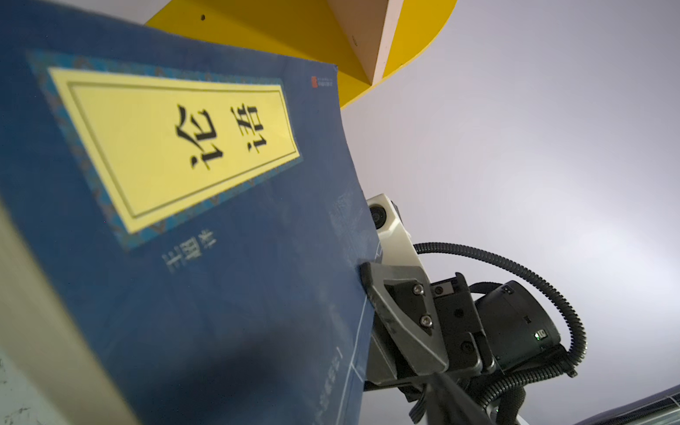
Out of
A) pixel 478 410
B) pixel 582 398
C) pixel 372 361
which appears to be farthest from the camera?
pixel 582 398

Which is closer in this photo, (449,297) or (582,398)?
(449,297)

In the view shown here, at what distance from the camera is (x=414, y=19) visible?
1.029ft

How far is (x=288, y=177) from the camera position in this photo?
114 millimetres

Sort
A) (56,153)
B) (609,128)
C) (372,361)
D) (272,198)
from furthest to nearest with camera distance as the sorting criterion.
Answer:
(609,128)
(372,361)
(272,198)
(56,153)

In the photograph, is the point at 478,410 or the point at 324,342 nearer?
the point at 478,410

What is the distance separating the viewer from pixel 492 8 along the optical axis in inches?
21.87

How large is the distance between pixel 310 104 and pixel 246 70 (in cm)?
5.5

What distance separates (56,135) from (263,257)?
5.5 centimetres

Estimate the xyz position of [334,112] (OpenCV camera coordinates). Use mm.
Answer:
(-5, -60, 190)

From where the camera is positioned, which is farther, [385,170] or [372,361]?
[385,170]

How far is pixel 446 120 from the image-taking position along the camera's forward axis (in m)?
0.580

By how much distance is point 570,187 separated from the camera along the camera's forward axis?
58.8 centimetres

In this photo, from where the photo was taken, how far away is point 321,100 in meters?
0.169

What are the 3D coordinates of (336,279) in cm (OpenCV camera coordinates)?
(-0.2, 2.9, 13.4)

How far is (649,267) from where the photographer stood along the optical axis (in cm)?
60.0

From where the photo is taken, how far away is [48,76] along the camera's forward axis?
0.142 ft

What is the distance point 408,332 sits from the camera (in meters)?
0.172

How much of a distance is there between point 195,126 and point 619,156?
0.737m

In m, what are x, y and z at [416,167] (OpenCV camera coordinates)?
(0.145, -0.080, 0.592)

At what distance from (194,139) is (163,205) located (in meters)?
0.020

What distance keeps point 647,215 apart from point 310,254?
0.736 metres
